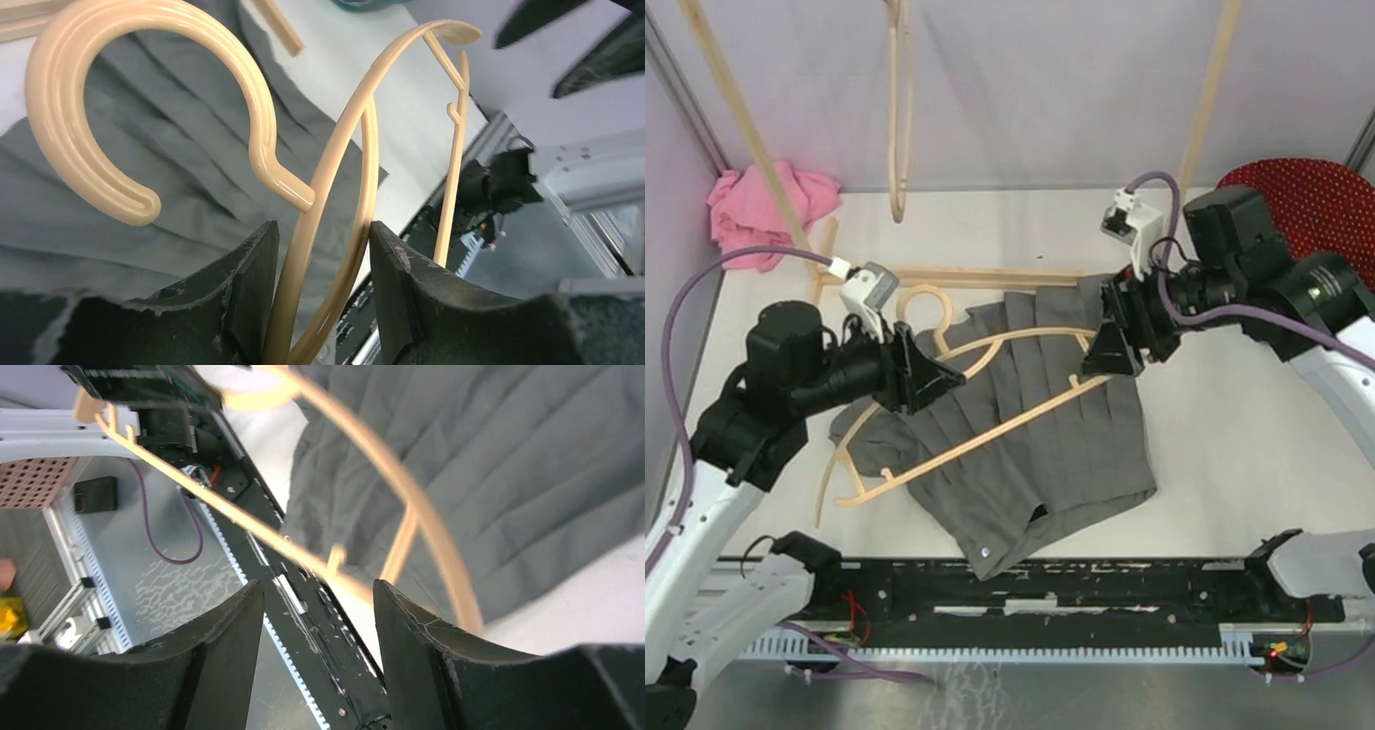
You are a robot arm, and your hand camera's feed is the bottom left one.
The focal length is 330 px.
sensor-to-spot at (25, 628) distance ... 251.8 cm
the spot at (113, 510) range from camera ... 72.3 cm
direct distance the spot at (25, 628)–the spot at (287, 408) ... 311.2 cm
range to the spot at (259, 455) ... 54.9 cm
